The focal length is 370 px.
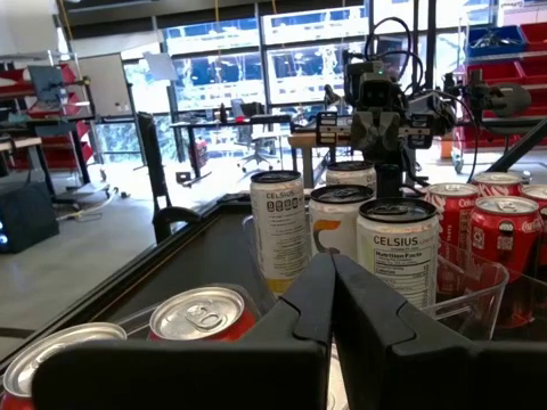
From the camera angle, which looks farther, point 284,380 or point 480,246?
point 480,246

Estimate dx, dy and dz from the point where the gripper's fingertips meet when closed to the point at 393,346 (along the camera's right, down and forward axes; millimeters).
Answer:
(1, 3, -52)

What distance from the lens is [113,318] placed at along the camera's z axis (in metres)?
0.476

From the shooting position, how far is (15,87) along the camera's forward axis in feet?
12.070

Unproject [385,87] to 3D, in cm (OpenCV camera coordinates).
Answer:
(16.1, -16.9, 51.9)

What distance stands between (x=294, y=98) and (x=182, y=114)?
1.301 m

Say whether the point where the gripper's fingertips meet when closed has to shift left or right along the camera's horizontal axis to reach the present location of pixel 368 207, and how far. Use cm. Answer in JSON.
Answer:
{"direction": "right", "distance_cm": 6.2}

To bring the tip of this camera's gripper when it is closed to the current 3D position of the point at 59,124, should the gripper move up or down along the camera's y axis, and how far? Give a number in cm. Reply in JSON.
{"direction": "up", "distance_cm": 78.7}

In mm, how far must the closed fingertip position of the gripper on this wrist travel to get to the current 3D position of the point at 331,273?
21

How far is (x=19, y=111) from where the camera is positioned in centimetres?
374.5

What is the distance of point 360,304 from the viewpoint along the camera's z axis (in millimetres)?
72

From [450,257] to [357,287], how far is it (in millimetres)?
348

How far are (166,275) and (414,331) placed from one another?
555 mm

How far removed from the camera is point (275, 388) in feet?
0.118

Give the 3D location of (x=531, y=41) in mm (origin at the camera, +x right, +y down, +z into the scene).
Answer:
(1324, -840, 1792)

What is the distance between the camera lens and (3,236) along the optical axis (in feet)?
10.176

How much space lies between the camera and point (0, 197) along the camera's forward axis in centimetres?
303.5

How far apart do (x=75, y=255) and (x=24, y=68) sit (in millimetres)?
2080

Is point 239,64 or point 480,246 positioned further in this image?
point 239,64

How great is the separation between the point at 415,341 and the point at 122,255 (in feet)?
9.782

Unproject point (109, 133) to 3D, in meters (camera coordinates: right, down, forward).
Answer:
(-1.821, -0.797, 4.240)

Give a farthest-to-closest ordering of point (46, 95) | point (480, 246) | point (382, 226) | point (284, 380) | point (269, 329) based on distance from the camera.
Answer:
1. point (46, 95)
2. point (480, 246)
3. point (382, 226)
4. point (269, 329)
5. point (284, 380)

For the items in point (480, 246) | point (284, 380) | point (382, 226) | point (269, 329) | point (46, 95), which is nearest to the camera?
point (284, 380)

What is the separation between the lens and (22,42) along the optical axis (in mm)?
3961

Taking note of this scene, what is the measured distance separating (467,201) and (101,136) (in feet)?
14.697

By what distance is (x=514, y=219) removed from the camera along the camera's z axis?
338mm
